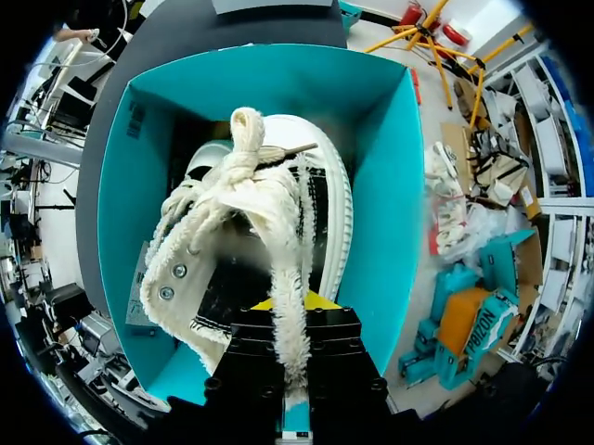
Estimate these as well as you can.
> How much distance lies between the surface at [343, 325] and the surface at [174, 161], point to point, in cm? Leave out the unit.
29.8
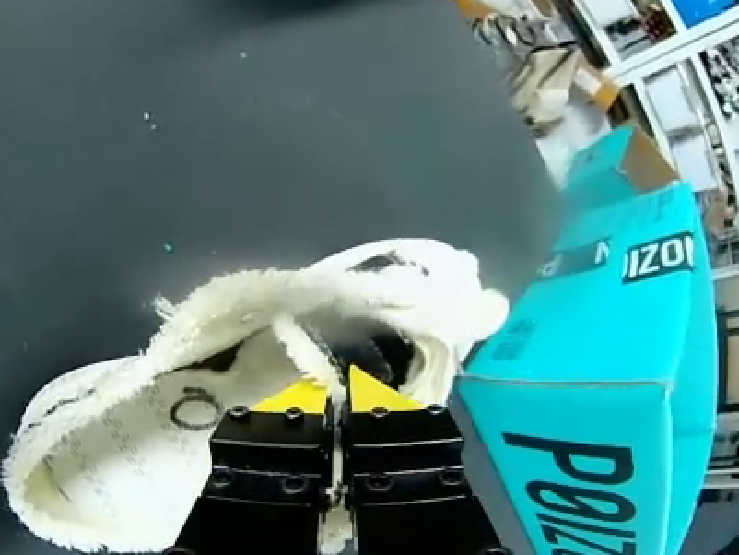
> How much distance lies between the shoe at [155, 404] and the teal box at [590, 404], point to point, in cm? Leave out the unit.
22.8
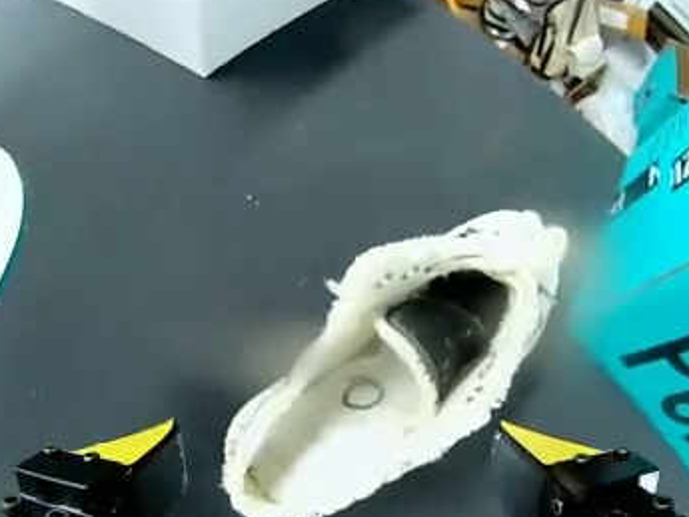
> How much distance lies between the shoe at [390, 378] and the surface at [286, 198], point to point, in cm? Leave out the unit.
14.5
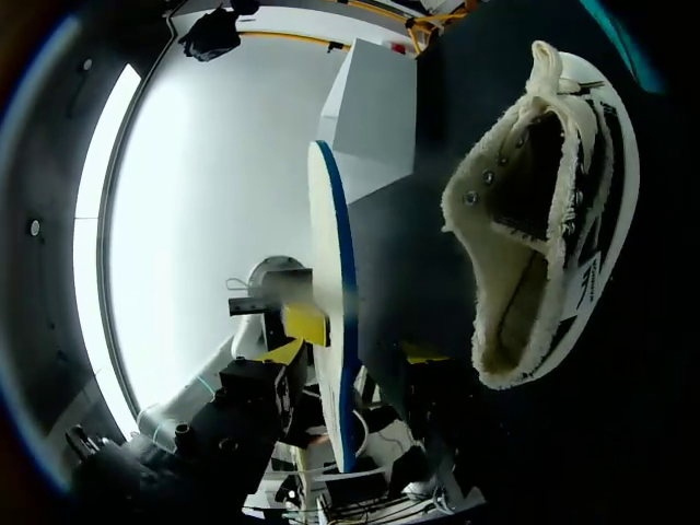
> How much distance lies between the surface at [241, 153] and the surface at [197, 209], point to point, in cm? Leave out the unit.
48.8
